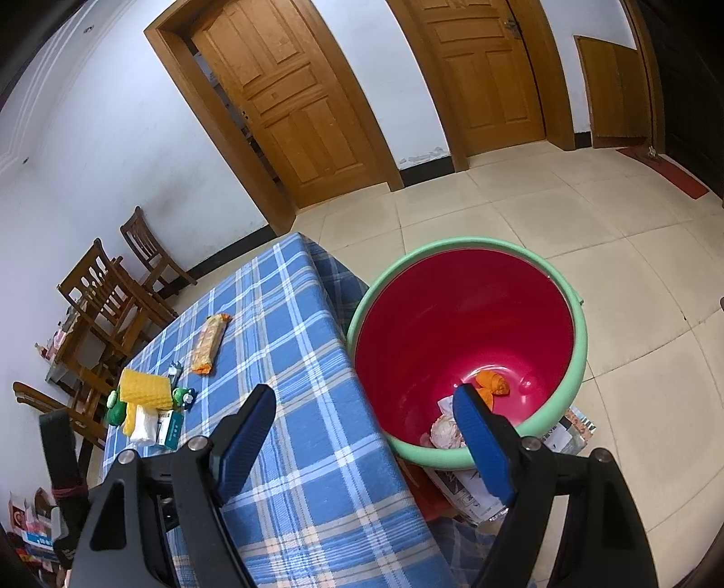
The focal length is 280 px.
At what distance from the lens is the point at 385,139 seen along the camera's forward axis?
1.443 m

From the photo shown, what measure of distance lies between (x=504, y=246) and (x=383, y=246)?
1105 millimetres

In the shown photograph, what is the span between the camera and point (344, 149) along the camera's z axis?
170.7 centimetres

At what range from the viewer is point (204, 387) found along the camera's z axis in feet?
1.002

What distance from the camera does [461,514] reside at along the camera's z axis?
309 mm

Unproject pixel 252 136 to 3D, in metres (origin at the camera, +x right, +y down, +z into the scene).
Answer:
(-0.864, -1.389, 1.721)

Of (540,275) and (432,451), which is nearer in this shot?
(432,451)

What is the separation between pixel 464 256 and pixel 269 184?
1.946m

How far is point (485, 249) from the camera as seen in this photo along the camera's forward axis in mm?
291

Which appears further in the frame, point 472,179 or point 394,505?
point 472,179

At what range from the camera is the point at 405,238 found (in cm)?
132.0

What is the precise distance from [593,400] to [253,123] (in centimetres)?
241.5

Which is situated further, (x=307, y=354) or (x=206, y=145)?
(x=206, y=145)

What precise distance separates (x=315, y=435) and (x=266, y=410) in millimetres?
119

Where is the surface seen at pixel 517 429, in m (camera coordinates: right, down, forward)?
(0.105, 0.079, 0.156)

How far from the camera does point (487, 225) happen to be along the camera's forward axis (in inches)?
44.78

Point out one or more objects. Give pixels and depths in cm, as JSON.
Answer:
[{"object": "crumpled pale wad", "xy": [445, 431], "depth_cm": 35.4}, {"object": "orange scrap", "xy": [493, 381], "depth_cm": 41.0}]

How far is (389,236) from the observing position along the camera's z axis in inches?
54.28
